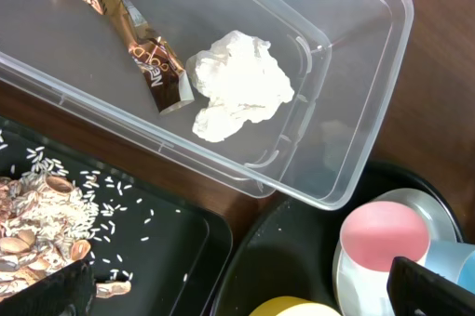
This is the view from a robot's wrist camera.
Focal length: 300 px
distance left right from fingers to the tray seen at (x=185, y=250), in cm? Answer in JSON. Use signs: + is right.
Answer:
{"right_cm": -5.3}
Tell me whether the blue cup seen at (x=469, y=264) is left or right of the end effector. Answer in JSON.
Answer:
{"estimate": "right"}
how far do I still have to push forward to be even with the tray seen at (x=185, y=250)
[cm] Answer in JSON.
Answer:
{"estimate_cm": 14.8}
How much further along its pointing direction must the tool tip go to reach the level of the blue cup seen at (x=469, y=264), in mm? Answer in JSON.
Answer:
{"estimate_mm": 172}
